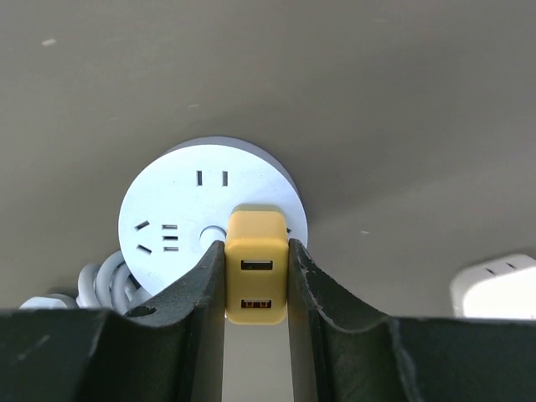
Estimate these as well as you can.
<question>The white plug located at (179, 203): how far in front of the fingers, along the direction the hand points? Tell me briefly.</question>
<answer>Approximately 2.7 centimeters.</answer>
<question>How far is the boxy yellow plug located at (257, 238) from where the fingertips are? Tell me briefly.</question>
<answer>Around 2.1 centimeters to the boxy yellow plug located at (257, 238).</answer>
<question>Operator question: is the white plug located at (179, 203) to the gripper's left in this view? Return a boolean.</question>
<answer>true</answer>
